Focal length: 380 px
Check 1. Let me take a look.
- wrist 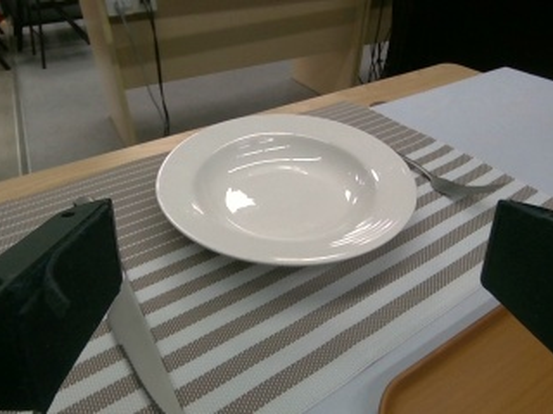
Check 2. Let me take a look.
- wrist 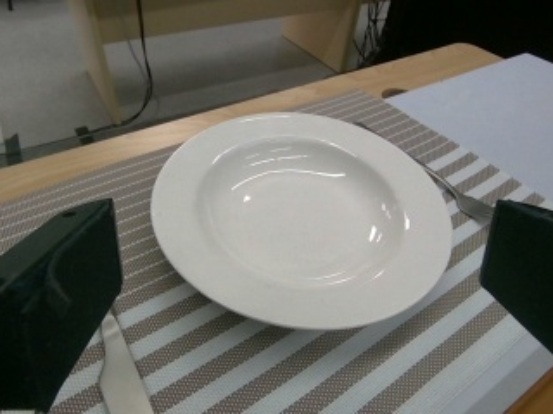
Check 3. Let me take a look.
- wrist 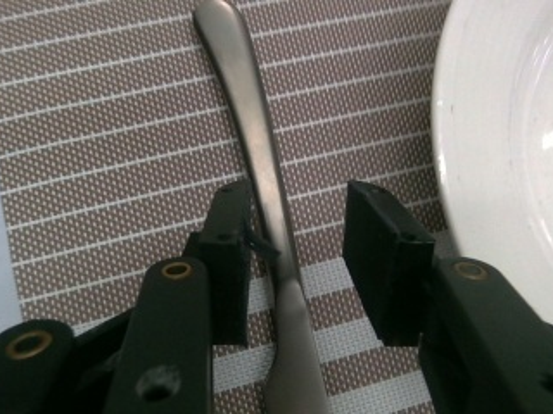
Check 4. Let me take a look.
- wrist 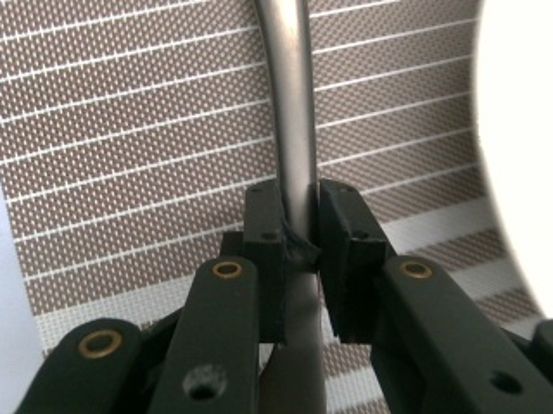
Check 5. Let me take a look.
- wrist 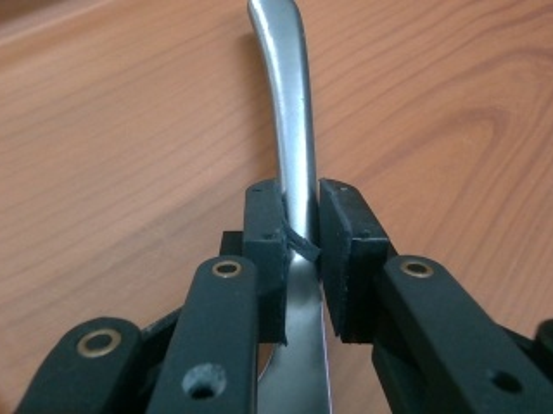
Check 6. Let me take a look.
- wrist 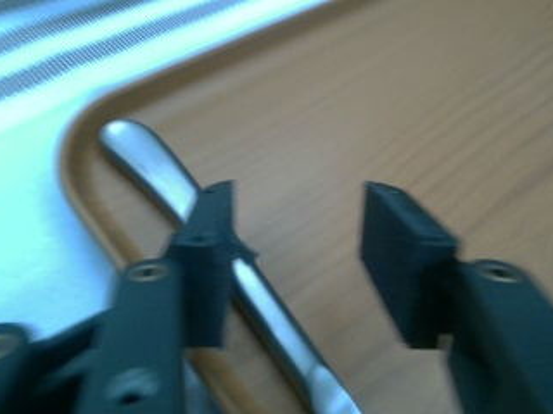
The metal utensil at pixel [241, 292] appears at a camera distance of 112 millimeters.
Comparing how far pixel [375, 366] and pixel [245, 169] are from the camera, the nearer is pixel [375, 366].
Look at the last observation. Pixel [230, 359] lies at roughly 105 millimeters from the camera.
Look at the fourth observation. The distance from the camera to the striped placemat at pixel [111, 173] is 121 millimeters.
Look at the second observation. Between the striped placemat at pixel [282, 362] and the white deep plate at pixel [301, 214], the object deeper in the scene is the white deep plate.
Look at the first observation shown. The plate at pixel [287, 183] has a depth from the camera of 353 millimeters.
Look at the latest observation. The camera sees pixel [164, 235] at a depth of 120 millimeters.
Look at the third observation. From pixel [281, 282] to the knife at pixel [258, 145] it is 48 millimeters.
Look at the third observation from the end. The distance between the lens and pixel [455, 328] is 56 millimeters.
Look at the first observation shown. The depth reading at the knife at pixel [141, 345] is 226 millimeters.
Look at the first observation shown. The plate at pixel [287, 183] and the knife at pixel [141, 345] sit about 190 millimeters from each other.
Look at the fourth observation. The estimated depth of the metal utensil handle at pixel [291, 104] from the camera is 99 millimeters.
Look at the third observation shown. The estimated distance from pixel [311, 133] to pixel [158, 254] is 71 millimeters.
